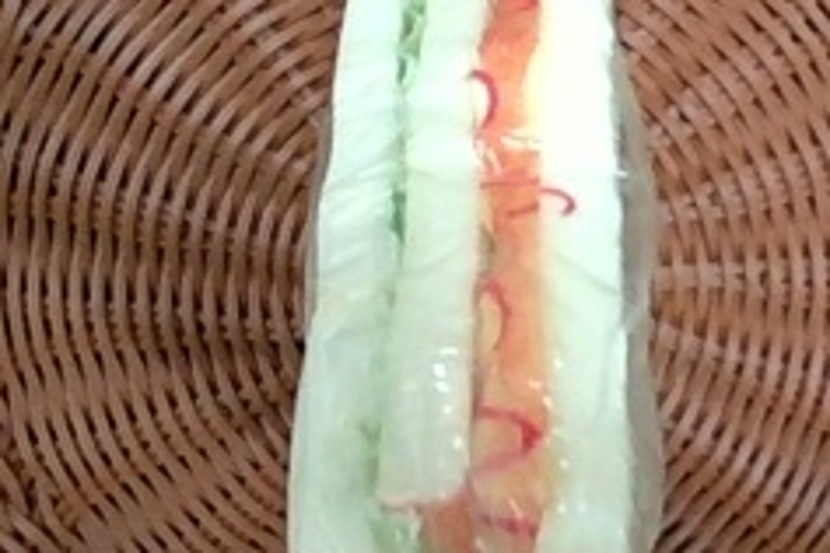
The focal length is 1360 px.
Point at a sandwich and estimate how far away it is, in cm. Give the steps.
Position in the image: (474, 271)
Opposite edges: (310, 275), (646, 260)
Span in the image = √((646 - 310)² + (275 - 260)²) = 336 px
Physical span ≈ 5.2 cm
Depth = focal length × physical span / span in the image = 1360 × 5.2 / 336 = 21.0 cm
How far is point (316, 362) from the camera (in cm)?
20.1
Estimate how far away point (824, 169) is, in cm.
29.4
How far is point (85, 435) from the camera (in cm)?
30.1
